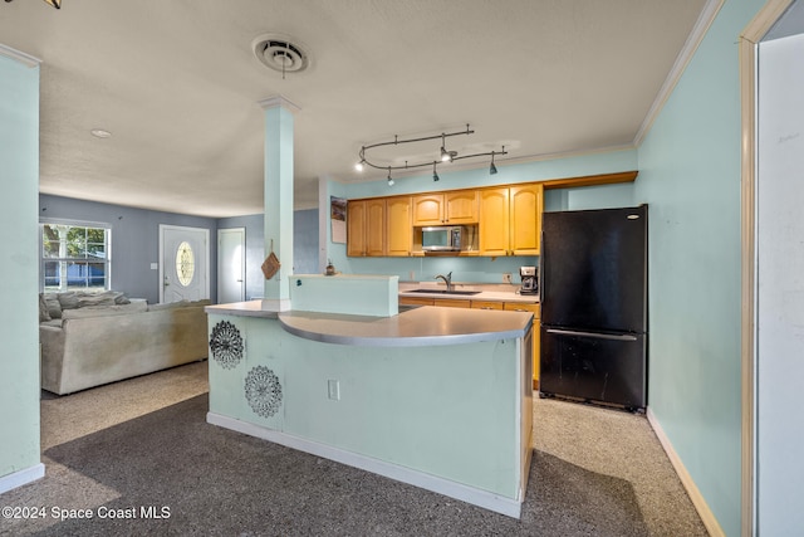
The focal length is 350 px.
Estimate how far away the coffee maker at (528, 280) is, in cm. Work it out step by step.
Endpoints: (528, 266), (528, 294)
True span: about 30.6 cm
Span in pixels = 294 - 266 = 28 px
Depth = focal length * true span / span in pixels = 350 * 30.6 / 28 = 382.5 cm
